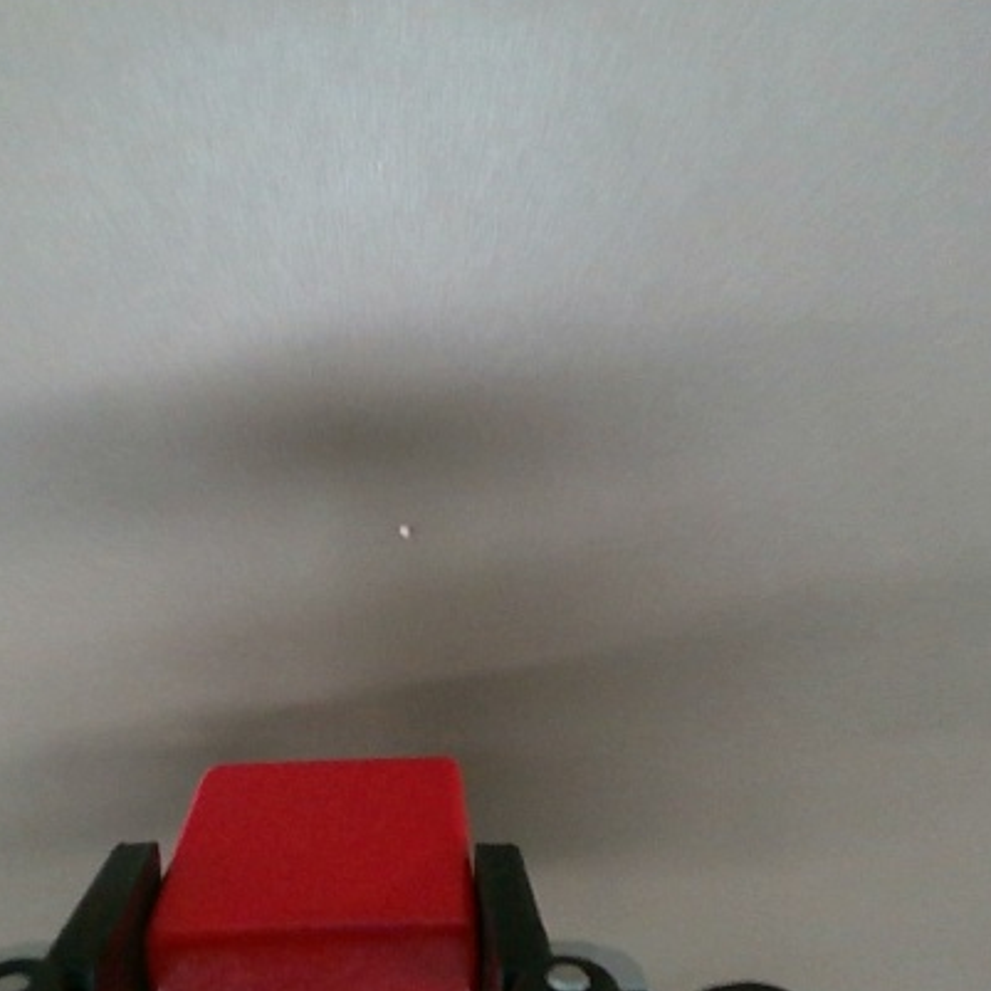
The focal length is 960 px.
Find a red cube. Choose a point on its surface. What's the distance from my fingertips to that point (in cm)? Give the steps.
Where the fingertips would meet: pixel (313, 894), depth: about 16.4 cm
Red cube: pixel (312, 918), depth: about 13.8 cm
Ahead = object depth - fingertip depth = 13.8 - 16.4 = -2.6 cm
Right of the fingertips: about 0.2 cm
Down from the fingertips: about -0.7 cm
Straight-line distance = sqrt(ahead^2 + right^2 + down^2) = sqrt((-2.6)^2 + 0.2^2 + (-0.7)^2) = 2.7 cm
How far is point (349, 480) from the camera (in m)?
0.21
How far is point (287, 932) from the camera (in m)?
0.14
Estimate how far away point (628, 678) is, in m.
0.22
